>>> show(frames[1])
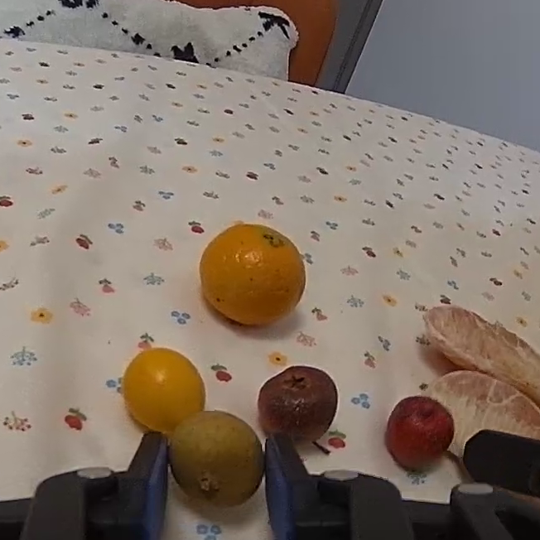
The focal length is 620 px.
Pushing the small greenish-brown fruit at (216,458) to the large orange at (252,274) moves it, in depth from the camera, farther
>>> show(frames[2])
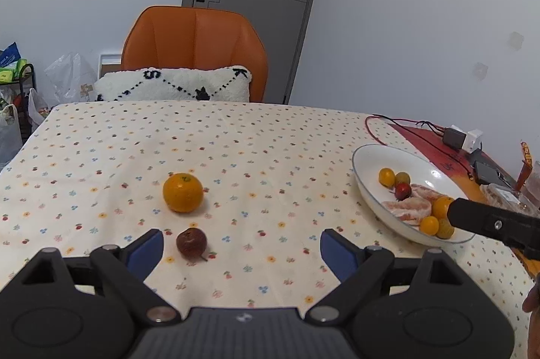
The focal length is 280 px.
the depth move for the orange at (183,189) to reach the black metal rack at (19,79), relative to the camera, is farther
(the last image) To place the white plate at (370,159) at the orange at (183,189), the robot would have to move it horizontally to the left in the image.
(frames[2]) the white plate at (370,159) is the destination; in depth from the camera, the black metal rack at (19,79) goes closer
